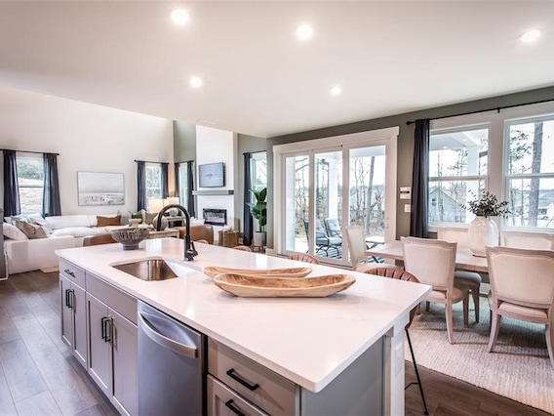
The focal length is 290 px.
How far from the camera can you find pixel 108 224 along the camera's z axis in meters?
7.98

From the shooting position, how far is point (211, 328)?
1.02 m

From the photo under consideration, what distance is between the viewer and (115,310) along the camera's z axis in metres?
1.65

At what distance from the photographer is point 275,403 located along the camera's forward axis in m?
0.84

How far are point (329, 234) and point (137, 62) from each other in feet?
13.0

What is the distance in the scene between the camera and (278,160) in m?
6.11

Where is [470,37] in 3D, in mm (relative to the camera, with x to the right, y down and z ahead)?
(1510, -1326, 2270)

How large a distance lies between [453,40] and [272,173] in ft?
13.9

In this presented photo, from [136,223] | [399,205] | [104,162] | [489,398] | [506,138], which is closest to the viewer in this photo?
[489,398]

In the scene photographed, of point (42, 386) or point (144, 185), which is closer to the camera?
point (42, 386)

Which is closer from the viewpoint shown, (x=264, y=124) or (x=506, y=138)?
(x=506, y=138)

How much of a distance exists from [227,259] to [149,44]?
184 cm

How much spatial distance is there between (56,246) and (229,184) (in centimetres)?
379

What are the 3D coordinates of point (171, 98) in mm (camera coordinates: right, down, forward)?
(-1335, -1386, 3732)

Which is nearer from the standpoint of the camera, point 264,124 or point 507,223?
point 507,223

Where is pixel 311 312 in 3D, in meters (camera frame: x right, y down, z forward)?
(0.14, 0.41, 1.15)

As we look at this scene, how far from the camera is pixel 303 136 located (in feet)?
18.7

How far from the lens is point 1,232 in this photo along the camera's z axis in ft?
15.6

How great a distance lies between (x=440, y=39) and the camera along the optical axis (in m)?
2.30

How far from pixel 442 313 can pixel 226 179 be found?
228 inches

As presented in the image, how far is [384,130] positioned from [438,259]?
2.55 metres

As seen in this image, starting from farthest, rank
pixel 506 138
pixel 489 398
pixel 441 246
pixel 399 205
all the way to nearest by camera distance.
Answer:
1. pixel 399 205
2. pixel 506 138
3. pixel 441 246
4. pixel 489 398

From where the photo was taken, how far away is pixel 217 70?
2.91 metres
